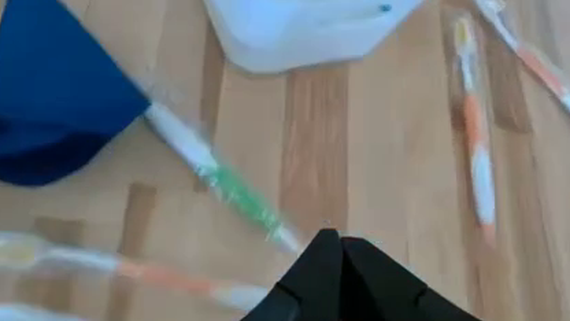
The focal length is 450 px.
Input: distance from camera to pixel (x=150, y=221)? I need it in m. Number only.
Output: 0.248
Input: Is pixel (x=58, y=224) nearer the camera than pixel (x=317, y=118), or is it the reverse?
Output: pixel (x=58, y=224)
Input: Checking: how far is pixel (x=107, y=124) from my camera right now? I need it in m. Number only.
Output: 0.218
